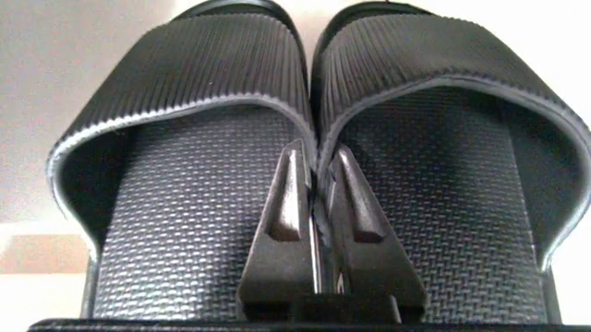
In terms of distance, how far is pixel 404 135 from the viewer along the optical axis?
21.6 cm

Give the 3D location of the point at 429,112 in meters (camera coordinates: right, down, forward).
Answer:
(0.101, -0.039, 0.222)

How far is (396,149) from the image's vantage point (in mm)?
212

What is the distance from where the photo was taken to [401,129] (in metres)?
0.218

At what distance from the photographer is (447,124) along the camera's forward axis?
21.9cm

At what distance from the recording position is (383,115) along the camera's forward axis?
0.728 ft

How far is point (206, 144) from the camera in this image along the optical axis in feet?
0.682

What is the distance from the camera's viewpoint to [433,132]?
0.217 m

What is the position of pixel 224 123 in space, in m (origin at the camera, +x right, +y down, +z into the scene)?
(-0.049, -0.030, 0.214)

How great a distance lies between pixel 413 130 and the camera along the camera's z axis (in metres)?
0.218

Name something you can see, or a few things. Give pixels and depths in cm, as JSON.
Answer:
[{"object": "black slippers", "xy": [222, 138], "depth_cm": 21.4}]
